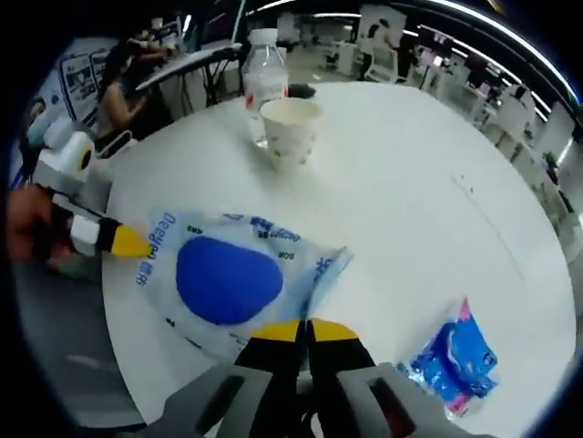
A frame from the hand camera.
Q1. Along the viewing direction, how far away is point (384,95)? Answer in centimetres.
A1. 46.4 cm

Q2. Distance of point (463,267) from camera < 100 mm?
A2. no

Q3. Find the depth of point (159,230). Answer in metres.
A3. 0.185 m

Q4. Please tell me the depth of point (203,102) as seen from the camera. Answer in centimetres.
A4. 108.3 cm

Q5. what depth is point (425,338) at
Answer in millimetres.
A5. 138 mm

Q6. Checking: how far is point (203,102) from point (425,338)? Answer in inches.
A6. 64.7 in

